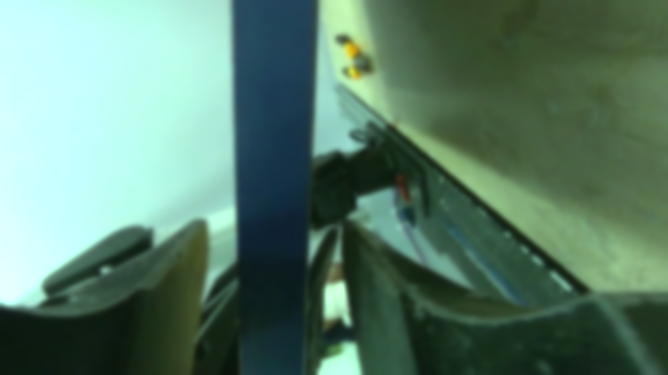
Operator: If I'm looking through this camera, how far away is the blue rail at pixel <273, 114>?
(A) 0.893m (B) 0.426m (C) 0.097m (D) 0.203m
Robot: C
